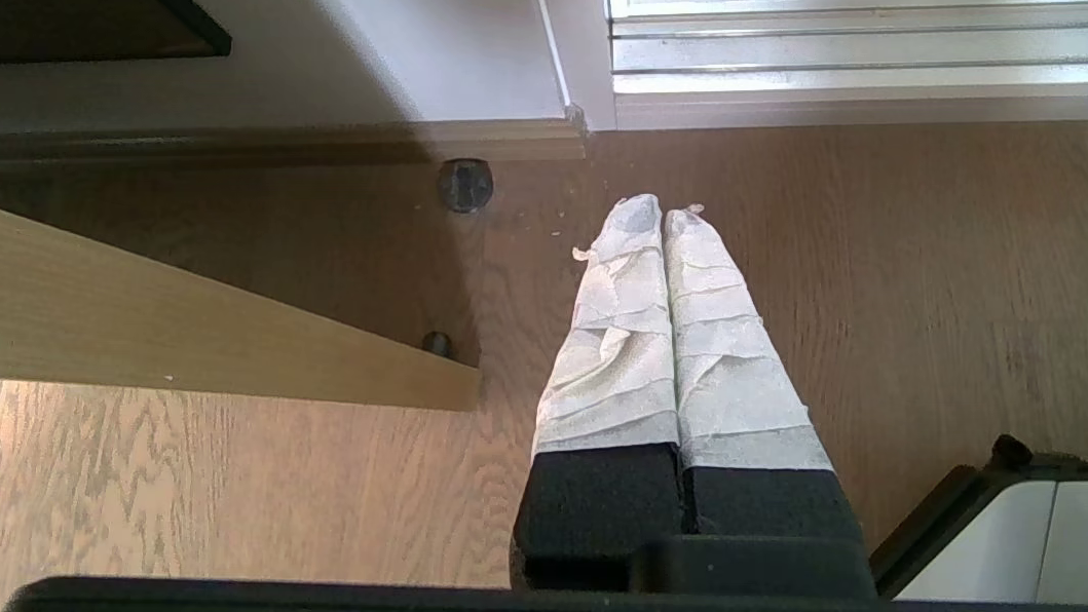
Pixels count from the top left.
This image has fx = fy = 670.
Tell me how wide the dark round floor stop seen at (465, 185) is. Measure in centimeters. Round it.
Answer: roughly 6 cm
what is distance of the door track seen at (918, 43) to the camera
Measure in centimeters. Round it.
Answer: roughly 69 cm
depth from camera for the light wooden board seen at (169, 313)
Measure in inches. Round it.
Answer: roughly 9 in
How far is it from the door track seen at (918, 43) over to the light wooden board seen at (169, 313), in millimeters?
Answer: roughly 703 mm
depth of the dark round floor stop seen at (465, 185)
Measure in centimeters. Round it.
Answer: roughly 75 cm
